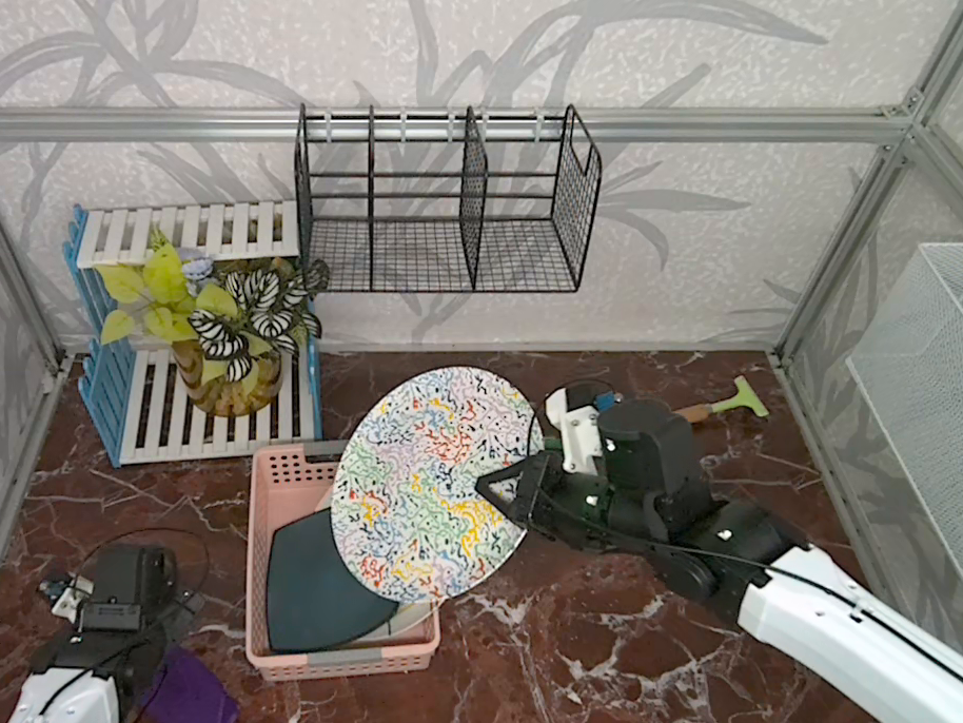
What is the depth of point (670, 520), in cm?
58.1
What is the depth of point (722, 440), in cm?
112.9
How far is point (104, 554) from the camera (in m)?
0.674
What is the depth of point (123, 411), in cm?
112.6
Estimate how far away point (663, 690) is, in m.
0.889
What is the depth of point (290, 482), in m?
1.046
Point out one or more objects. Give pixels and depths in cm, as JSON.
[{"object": "blue white slatted crate", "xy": [135, 407], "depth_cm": 114.1}]
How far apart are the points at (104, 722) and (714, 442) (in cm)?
89.9
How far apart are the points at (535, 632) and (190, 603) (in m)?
0.409
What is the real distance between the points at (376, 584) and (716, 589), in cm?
34.0
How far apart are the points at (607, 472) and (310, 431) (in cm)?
56.8
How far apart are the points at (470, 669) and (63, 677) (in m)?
0.482
